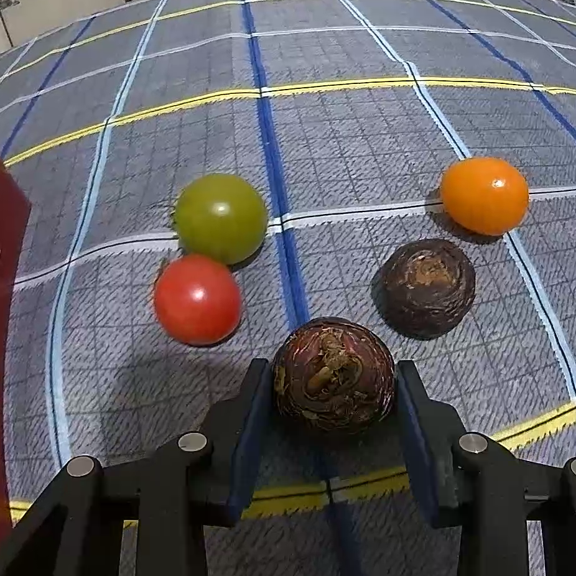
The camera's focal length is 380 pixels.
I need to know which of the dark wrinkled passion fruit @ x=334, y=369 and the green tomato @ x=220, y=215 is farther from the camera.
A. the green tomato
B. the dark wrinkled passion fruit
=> A
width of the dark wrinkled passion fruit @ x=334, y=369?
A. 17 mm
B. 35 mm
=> B
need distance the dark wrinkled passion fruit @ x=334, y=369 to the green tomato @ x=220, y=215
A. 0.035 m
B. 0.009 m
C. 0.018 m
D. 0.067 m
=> D
